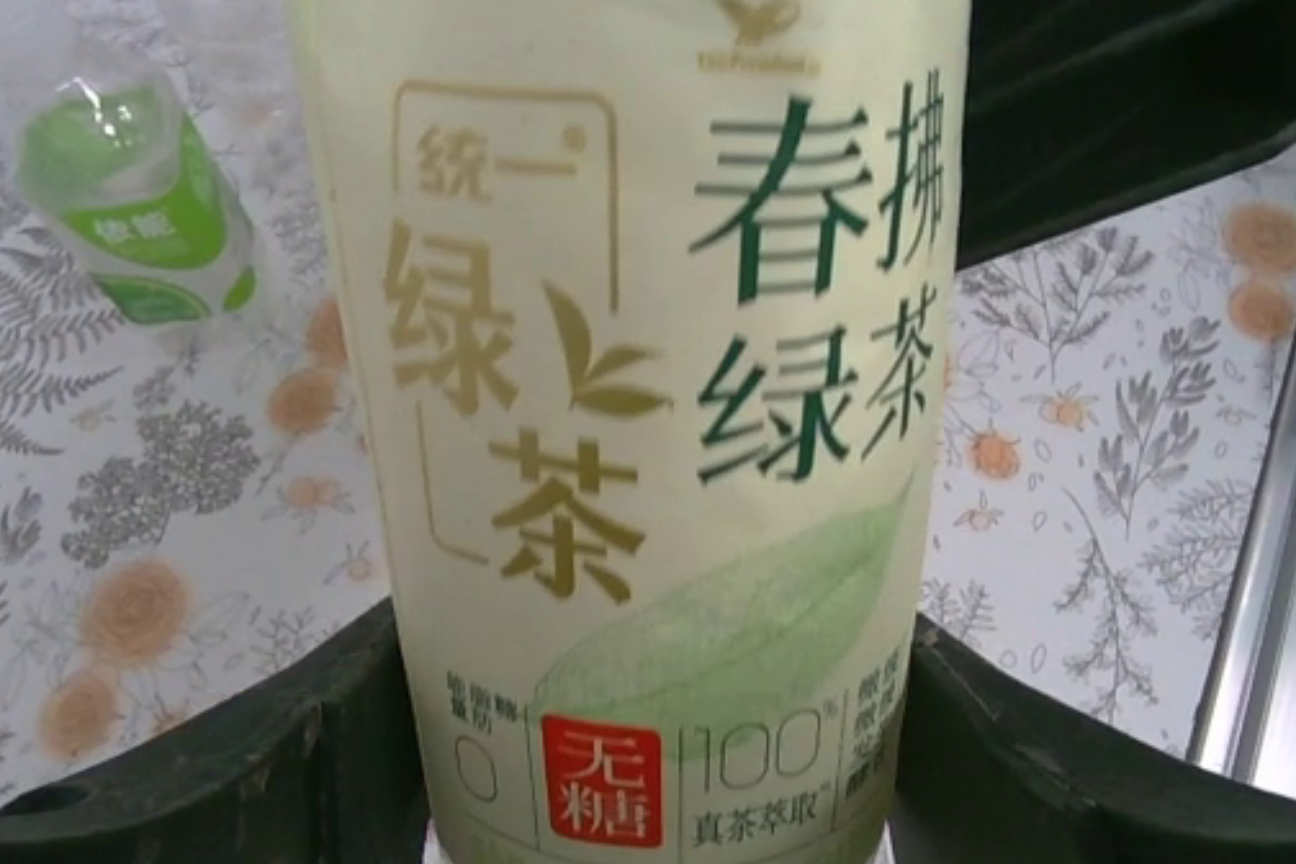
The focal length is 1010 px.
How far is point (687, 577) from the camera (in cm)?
8.6
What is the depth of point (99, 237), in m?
0.361
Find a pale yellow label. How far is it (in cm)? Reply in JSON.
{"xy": [641, 168], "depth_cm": 7.1}
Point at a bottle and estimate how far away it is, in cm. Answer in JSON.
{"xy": [109, 160], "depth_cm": 34.3}
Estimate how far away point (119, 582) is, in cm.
39.4
